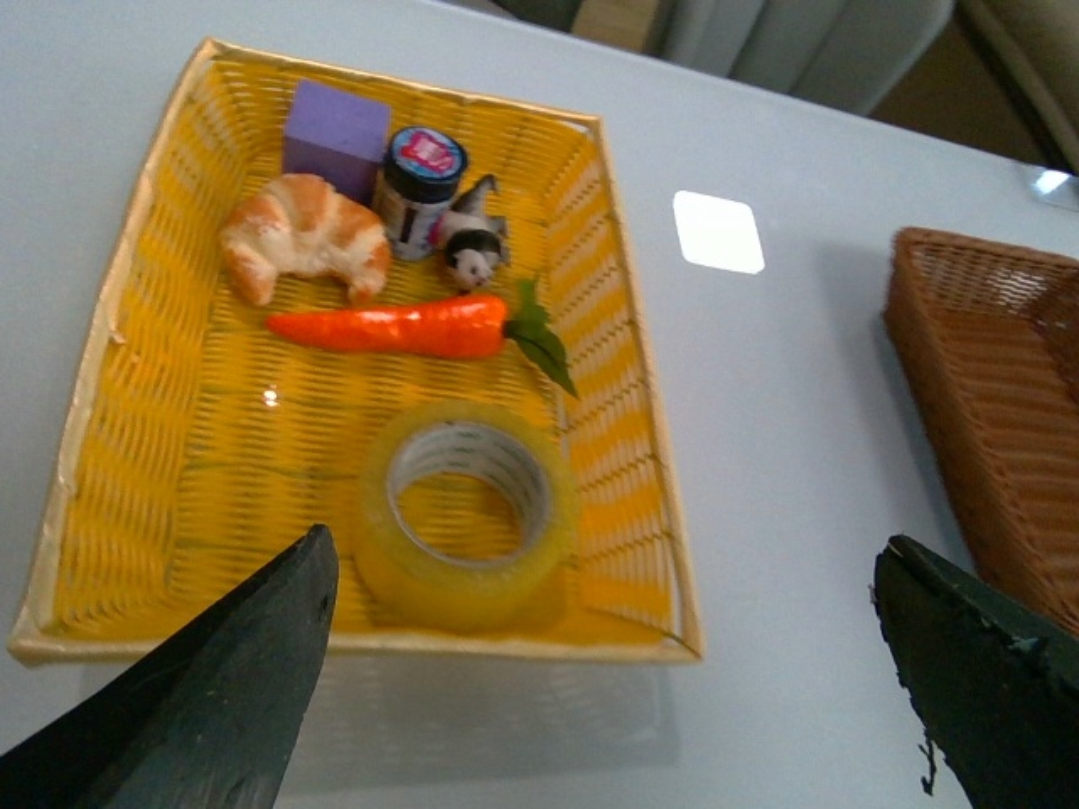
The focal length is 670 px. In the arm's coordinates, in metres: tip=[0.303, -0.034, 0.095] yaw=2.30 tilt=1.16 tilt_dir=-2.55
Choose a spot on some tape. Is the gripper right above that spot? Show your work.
Tape: at (464, 513)
Spot straight below the gripper: (364, 777)
Error right in the image ≈ 0.034 m
Error up in the image ≈ 0.136 m
Image right, in the arm's axes = (cos(yaw), sin(yaw)) = (cos(2.30), sin(2.30)) = (-0.666, 0.746)
Image up, in the arm's axes = (-sin(yaw), cos(yaw)) = (-0.746, -0.666)
Move = error right · image right + error up · image up = 0.034 · (-0.666, 0.746) + 0.136 · (-0.746, -0.666) = (-0.124, -0.065) m
Goal = tip + move = (0.303, -0.034) + (-0.124, -0.065) = (0.179, -0.099) m
Length of the move = √((-0.124)² + (-0.065)²) = 0.140 m
Lined up (within 0.02 m)? 0.140 ≥ 0.02, so no
